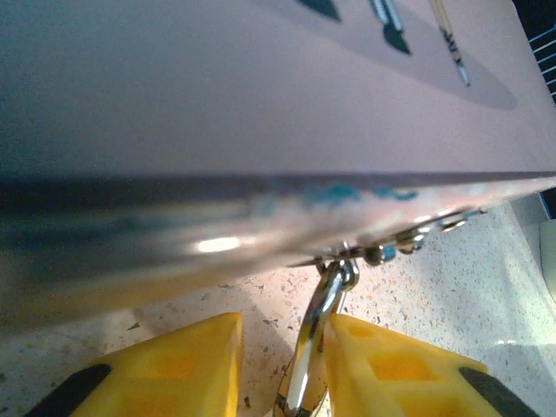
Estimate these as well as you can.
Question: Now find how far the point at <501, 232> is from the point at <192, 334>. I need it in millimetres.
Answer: 339 mm

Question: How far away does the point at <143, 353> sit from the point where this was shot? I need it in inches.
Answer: 2.7 in

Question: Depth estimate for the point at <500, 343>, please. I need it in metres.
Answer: 0.245 m

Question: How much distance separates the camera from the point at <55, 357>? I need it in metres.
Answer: 0.078 m

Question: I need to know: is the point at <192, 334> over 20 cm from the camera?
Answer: no

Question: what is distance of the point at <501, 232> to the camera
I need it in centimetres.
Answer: 32.1 cm

